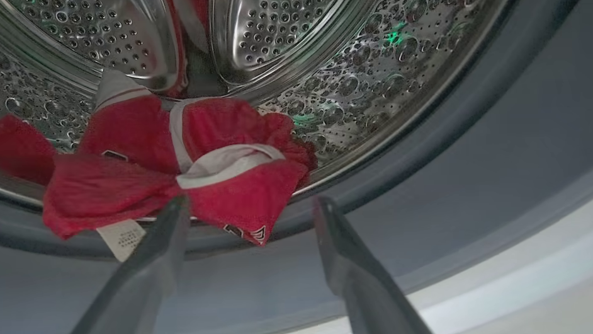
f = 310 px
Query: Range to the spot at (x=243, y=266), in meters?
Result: I'd estimate 0.159 meters.
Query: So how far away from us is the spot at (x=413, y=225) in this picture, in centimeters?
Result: About 14.0 centimeters.
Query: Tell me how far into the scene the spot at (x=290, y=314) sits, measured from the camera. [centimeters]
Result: 15.0 centimeters from the camera.
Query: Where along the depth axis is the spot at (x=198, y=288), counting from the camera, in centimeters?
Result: Close to 14.9 centimeters.
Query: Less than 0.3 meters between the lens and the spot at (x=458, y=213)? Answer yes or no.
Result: Yes
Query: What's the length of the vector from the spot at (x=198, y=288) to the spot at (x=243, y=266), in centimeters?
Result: roughly 2.6 centimeters
